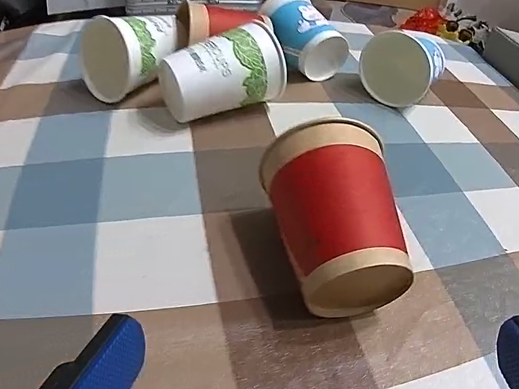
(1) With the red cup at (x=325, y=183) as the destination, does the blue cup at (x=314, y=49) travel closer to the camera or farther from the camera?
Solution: Closer.
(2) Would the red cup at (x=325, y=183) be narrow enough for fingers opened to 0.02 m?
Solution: No.
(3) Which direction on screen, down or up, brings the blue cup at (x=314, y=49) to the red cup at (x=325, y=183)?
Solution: Down.
